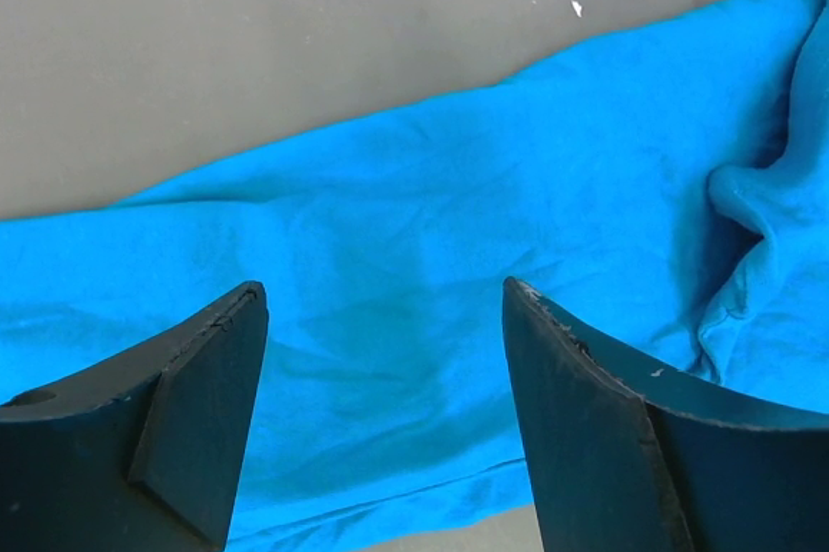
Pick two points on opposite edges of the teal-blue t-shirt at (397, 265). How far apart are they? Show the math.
Physical size ≈ 15.2 cm
Endpoints: (351, 120), (478, 519)
Size in pixels = sqrt((478 - 351)^2 + (519 - 120)^2) = 419 px
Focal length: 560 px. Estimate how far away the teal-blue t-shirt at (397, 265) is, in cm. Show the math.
Distance from the camera = focal length * physical size / size in pixels = 560 * 15.2 / 419 = 20.3 cm
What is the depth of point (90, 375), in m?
0.09
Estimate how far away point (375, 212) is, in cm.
20.2
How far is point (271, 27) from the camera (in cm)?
22.0
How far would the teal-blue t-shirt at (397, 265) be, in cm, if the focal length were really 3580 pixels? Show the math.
Distance from the camera = focal length * physical size / size in pixels = 3580 * 15.2 / 419 = 129.9 cm
